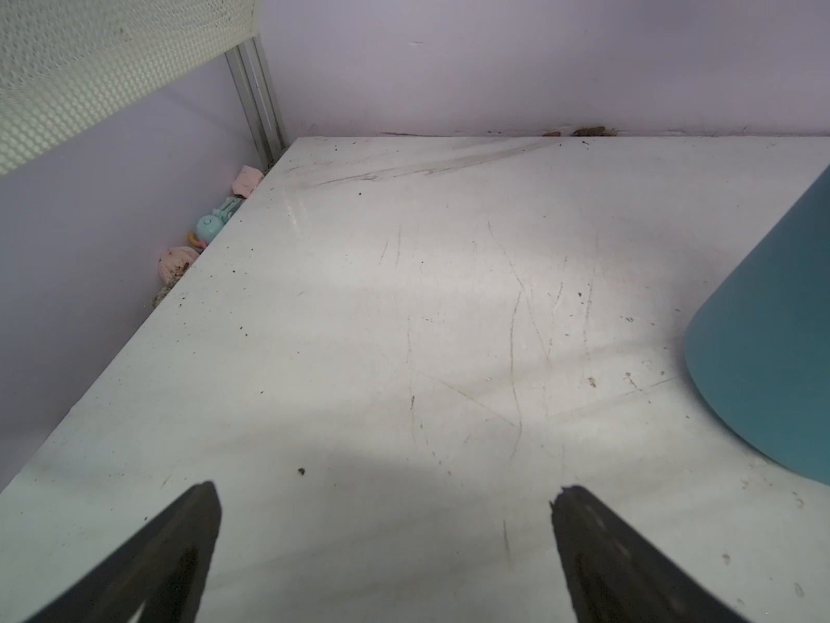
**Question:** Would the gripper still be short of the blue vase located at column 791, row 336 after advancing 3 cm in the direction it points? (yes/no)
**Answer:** Yes.

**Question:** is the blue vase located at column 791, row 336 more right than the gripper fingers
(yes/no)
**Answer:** Yes.

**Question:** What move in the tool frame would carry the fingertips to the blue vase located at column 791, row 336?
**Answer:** 14.0 cm right; 2.4 cm up; 4.3 cm forward.

